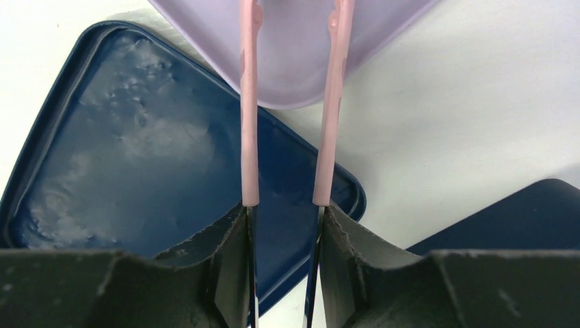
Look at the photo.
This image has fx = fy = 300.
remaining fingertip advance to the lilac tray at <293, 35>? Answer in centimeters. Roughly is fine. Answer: Approximately 6 cm.
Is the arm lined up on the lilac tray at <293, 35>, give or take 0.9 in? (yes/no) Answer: no
